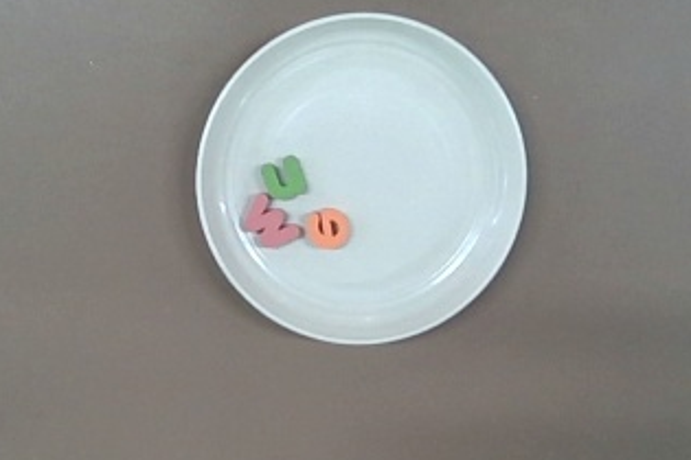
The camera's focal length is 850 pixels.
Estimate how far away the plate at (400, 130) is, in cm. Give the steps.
True size ~ 19.8 cm
Opposite edges: (196, 178), (525, 178)
Size in pixels = 525 - 196 = 329 px
Depth = focal length * true size / size in pixels = 850 * 19.8 / 329 = 51.2 cm
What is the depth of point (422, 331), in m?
0.56
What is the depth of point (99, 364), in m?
0.57
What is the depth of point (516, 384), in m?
0.56
